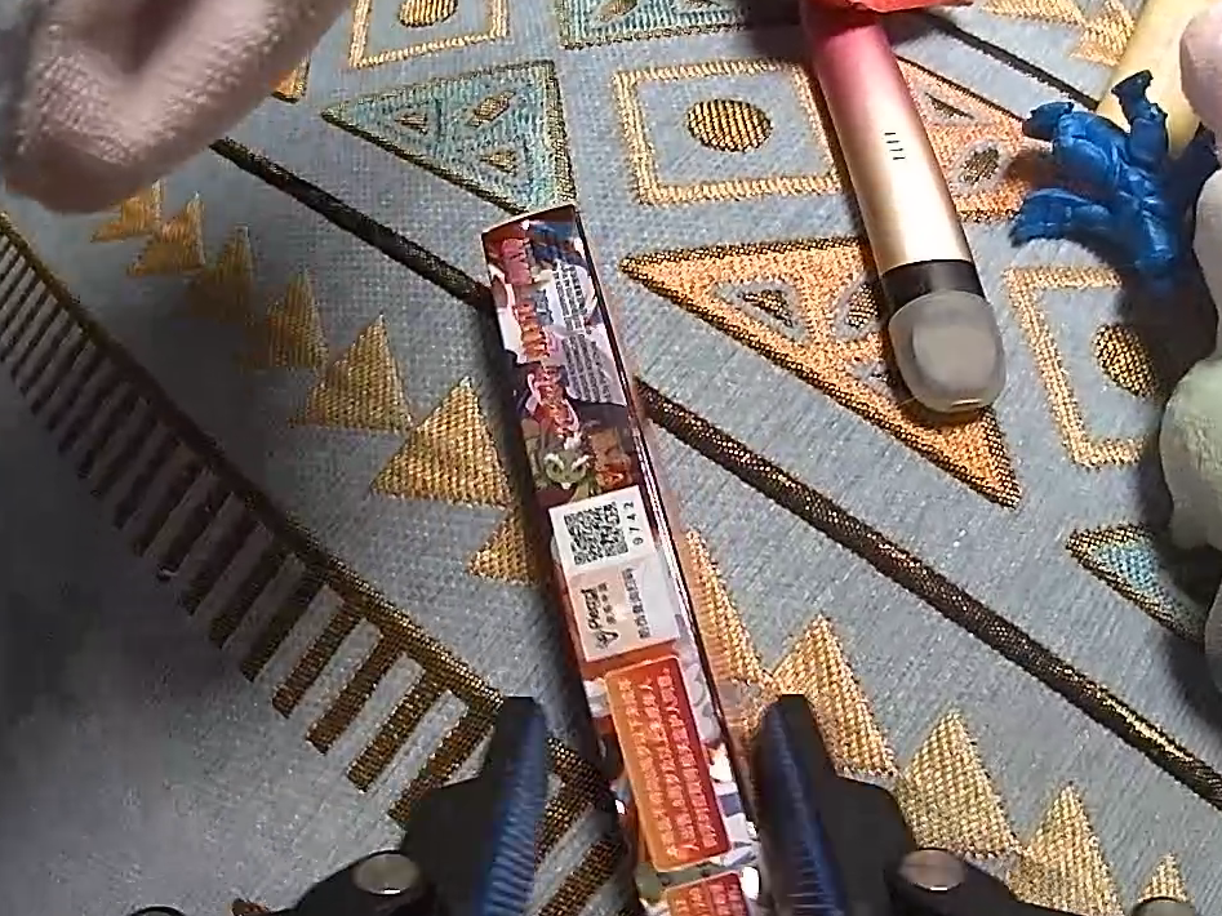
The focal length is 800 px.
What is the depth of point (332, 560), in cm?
14.3
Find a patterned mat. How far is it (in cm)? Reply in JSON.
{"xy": [120, 635], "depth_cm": 14.5}
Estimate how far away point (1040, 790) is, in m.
0.116
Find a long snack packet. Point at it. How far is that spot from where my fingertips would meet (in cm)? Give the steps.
Where the fingertips would meet: at (645, 725), depth ≈ 12.9 cm
Long snack packet: at (623, 635), depth ≈ 12.2 cm
Ahead = object depth - fingertip depth = 12.2 - 12.9 = -0.7 cm
Right of the fingertips ≈ -0.3 cm
Down from the fingertips ≈ -1.6 cm
Straight-line distance = √(ahead² + right² + down²) = √((-0.7)² + (-0.3)² + (-1.6)²) = 1.8 cm
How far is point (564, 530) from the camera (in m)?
0.128
